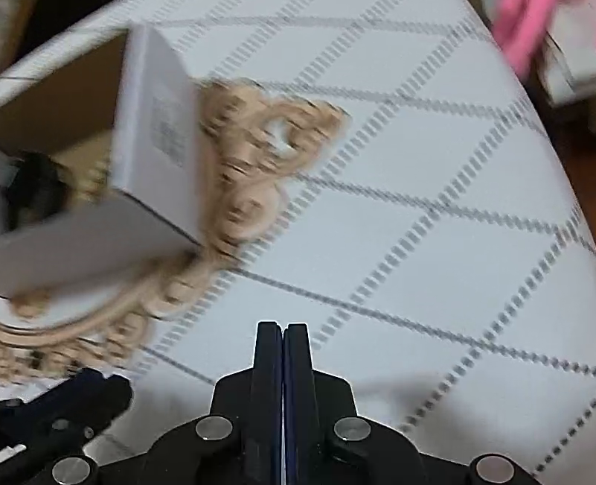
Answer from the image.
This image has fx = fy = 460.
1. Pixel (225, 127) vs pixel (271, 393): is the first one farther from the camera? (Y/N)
Y
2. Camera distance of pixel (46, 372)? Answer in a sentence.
The estimated depth of pixel (46, 372) from the camera is 25.0 centimeters.
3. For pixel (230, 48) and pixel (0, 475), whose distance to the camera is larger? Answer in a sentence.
From the camera's viewpoint, the farther of pixel (230, 48) and pixel (0, 475) is pixel (230, 48).
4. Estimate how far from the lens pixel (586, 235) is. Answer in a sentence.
Pixel (586, 235) appears at a camera distance of 18.2 centimeters.
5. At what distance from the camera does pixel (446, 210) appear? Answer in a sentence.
From the viewpoint of this photo, pixel (446, 210) is 20.6 centimeters away.
